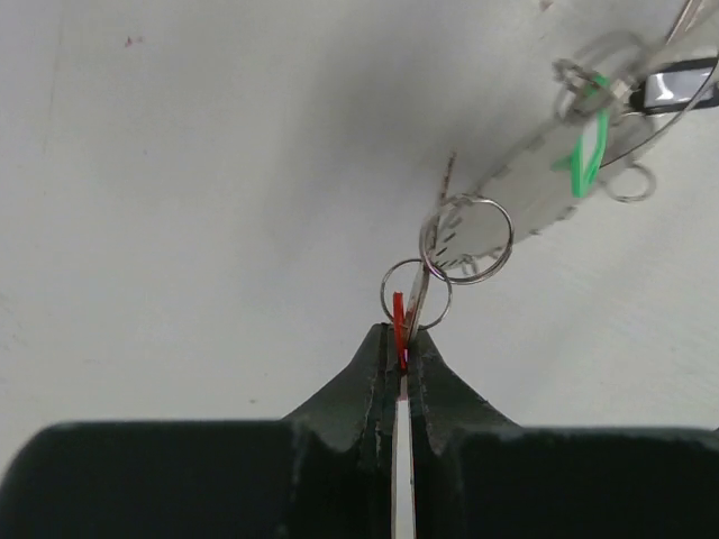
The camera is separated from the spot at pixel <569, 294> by 27 centimeters.
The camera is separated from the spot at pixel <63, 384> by 40 centimeters.
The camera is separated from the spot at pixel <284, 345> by 34 centimeters.
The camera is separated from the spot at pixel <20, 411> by 43 centimeters.
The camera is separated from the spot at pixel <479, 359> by 31 centimeters.
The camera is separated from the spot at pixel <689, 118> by 22 centimeters.
